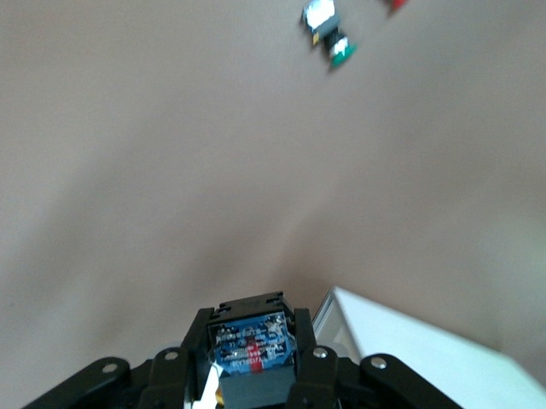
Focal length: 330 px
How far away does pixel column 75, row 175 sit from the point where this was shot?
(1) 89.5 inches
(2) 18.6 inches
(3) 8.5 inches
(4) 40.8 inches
2
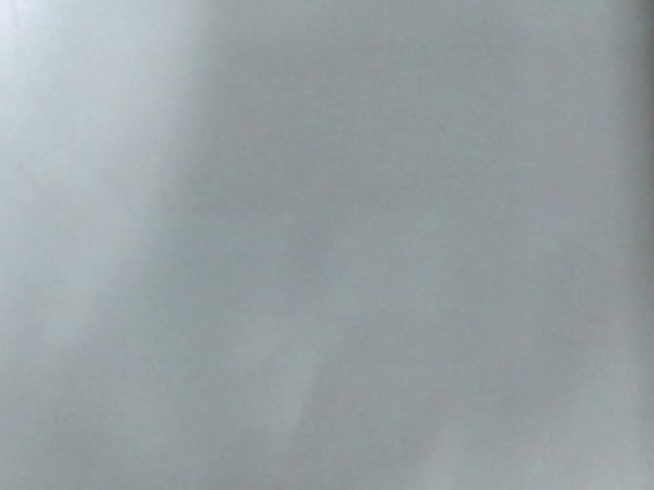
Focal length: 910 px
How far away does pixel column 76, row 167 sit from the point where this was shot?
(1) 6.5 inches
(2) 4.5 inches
1
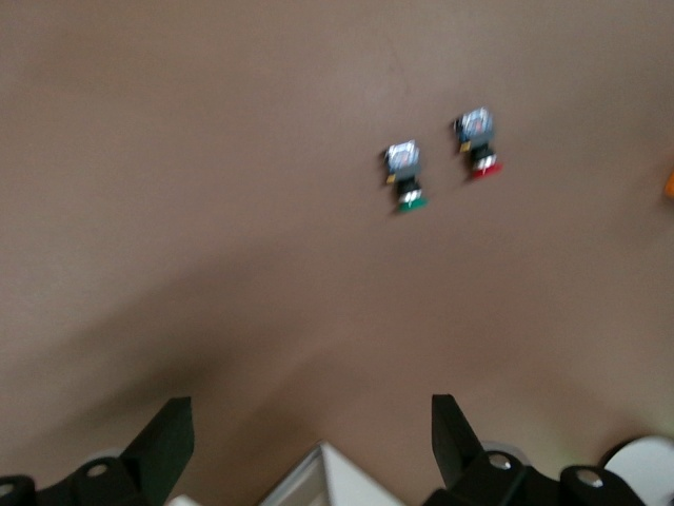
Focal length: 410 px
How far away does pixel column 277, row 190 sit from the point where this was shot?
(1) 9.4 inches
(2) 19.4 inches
2
